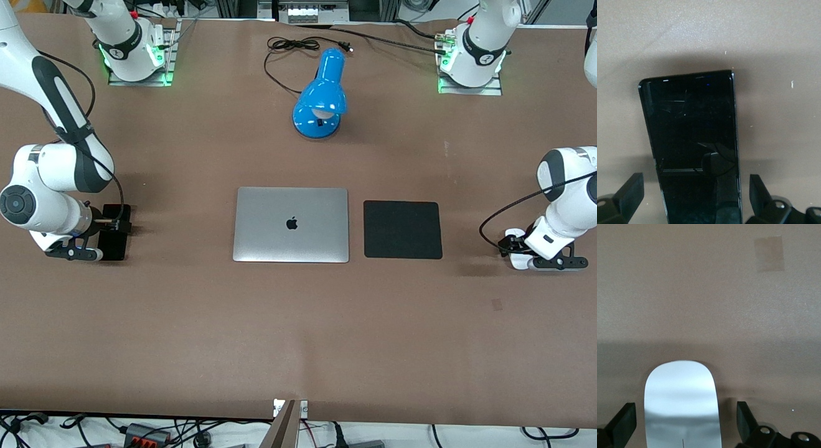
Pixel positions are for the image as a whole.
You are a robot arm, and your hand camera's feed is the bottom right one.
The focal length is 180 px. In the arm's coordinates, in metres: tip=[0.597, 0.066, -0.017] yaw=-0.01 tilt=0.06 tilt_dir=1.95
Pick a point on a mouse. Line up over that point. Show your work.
Mouse: at (681, 406)
Where the gripper would land: (686, 406)
Gap right in the image ≈ -0.002 m
Gap up in the image ≈ 0.009 m
Image right, in the arm's axes = (cos(yaw), sin(yaw)) = (cos(-0.01), sin(-0.01)) = (1.000, -0.010)
Image up, in the arm's axes = (-sin(yaw), cos(yaw)) = (0.010, 1.000)
Move = gap right × image right + gap up × image up = -0.002 × (1.000, -0.010) + 0.009 × (0.010, 1.000) = (-0.002, 0.009) m
Goal = tip + move = (0.597, 0.066) + (-0.002, 0.009) = (0.595, 0.075) m
Distance to move = √((-0.002)² + 0.009²) = 0.009 m
Lined up before moving (within 0.02 m)? 0.009 < 0.02, so yes
